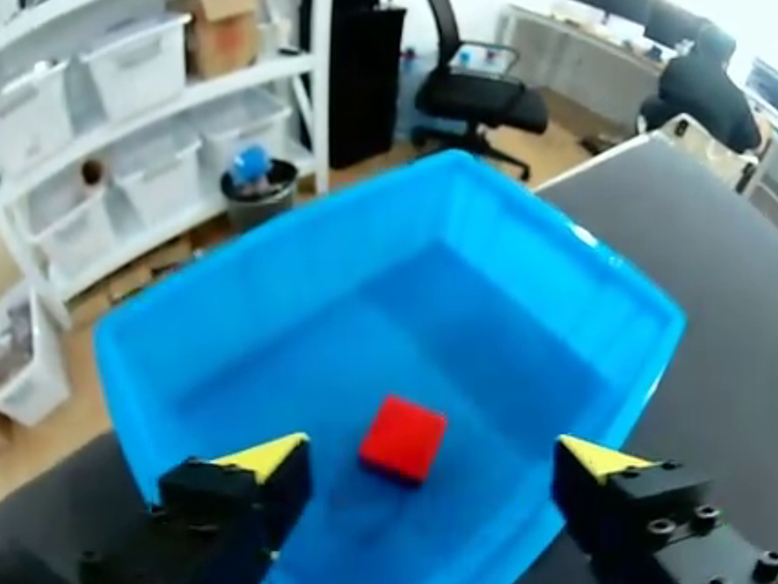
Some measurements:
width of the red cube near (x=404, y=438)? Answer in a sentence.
I'd say 0.029 metres.
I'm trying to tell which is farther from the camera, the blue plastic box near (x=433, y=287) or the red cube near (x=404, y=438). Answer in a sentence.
The blue plastic box is deeper.
